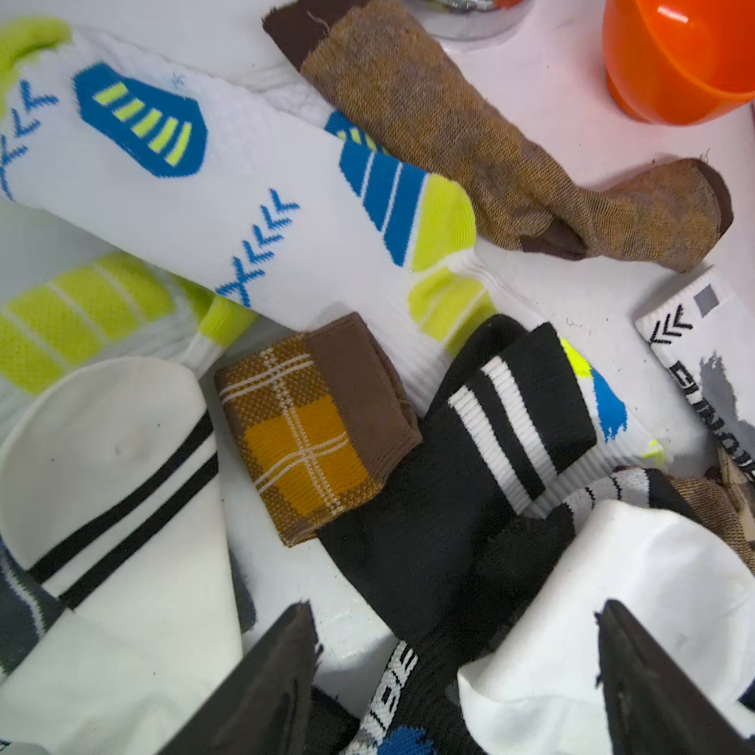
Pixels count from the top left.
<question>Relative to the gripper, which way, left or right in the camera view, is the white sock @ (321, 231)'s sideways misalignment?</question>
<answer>Left.</answer>
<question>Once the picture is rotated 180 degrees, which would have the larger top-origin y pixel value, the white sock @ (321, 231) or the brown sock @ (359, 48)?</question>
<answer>The brown sock.</answer>
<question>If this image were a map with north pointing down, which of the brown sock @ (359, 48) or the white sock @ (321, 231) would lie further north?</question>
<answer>The white sock.</answer>
